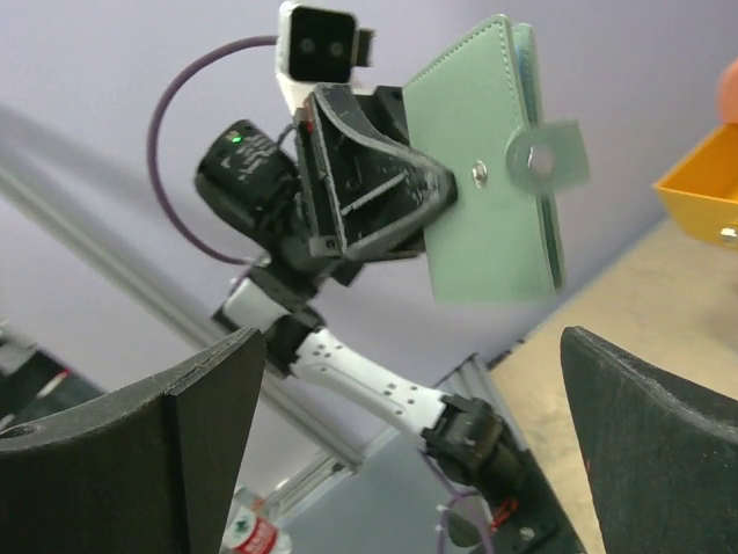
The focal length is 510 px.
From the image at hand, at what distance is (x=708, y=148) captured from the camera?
535 mm

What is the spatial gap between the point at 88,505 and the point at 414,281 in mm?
774

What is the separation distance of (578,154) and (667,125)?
754 mm

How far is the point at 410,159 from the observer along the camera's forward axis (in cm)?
22.5

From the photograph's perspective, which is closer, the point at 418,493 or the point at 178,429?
the point at 178,429

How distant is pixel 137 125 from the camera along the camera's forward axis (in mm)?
747

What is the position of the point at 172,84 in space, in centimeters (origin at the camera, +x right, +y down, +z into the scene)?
(-25.8, -25.4, 69.1)

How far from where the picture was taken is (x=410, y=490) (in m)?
0.776

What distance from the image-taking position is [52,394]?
1.184m

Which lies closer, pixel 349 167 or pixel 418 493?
pixel 349 167

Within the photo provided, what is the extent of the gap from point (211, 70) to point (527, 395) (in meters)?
0.649

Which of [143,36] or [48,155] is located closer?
[143,36]

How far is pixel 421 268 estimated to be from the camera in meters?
0.831

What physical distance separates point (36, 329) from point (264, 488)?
554mm

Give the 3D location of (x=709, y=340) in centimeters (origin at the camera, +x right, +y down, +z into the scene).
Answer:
(40.1, 7.4, 55.2)

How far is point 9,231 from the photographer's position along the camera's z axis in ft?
2.876

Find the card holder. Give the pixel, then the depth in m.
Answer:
(490, 196), 0.188 m

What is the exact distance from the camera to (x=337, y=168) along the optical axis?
0.898 feet
